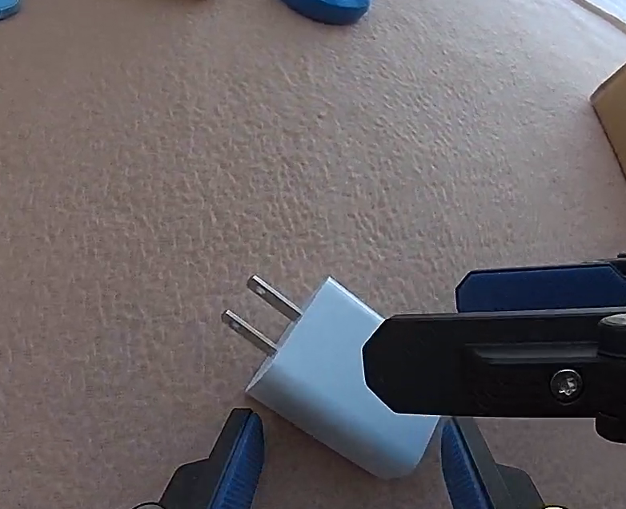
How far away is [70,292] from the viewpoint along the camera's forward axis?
0.126 meters

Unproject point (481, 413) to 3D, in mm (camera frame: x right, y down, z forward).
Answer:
(30, 28, 82)

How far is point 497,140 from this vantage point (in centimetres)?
22.8

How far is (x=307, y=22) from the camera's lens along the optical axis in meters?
0.217

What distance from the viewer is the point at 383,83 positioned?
21.4 centimetres

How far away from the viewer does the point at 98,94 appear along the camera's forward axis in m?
0.158

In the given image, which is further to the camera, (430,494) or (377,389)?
(430,494)

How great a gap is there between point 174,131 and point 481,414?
133mm

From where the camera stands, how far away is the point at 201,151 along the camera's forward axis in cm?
16.2

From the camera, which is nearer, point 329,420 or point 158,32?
point 329,420

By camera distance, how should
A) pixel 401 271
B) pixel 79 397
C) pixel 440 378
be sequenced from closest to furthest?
pixel 440 378, pixel 79 397, pixel 401 271

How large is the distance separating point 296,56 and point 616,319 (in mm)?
175

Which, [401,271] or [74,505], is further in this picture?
[401,271]

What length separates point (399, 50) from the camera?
234 mm

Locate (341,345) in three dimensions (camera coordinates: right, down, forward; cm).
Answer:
(0.7, 2.3, 12.3)

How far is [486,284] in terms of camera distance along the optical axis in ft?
0.508

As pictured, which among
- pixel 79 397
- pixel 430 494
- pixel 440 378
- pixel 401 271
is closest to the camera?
pixel 440 378

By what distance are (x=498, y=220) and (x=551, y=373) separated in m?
0.143

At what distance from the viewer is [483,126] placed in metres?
0.229

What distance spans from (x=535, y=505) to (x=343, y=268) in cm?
10.0

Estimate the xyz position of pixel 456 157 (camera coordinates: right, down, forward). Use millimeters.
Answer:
(63, -44, 209)

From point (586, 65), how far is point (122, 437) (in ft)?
1.318

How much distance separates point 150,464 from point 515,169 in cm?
20.2
